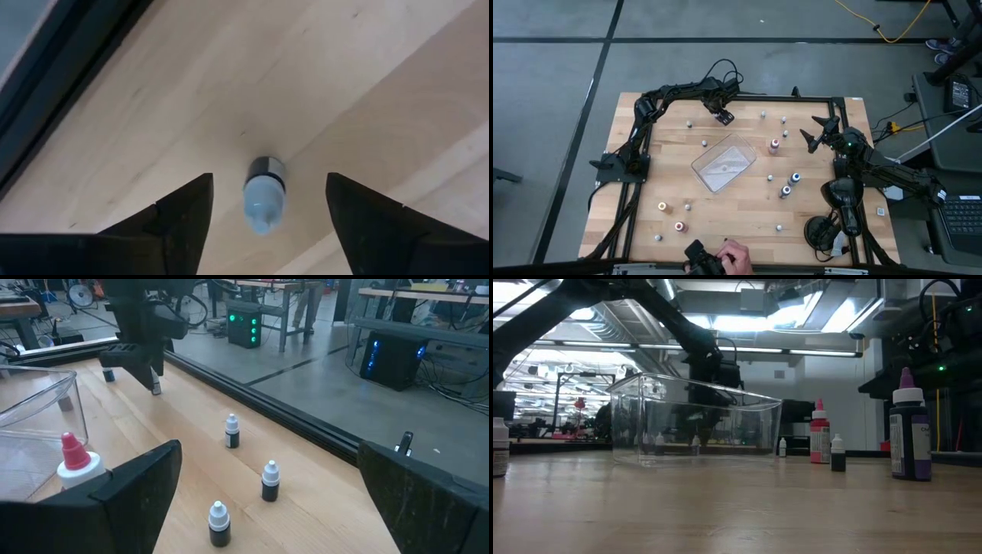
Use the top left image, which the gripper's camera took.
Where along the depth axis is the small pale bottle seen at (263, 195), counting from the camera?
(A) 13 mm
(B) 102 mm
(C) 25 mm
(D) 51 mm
B
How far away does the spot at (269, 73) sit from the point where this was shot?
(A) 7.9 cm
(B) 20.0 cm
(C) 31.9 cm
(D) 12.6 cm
D
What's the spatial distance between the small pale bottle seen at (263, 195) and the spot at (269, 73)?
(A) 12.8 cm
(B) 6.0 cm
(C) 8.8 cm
B
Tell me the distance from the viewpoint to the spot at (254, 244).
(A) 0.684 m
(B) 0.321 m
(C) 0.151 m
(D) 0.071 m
C
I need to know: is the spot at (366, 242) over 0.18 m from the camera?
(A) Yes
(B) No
B
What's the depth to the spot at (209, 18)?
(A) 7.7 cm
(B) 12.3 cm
B
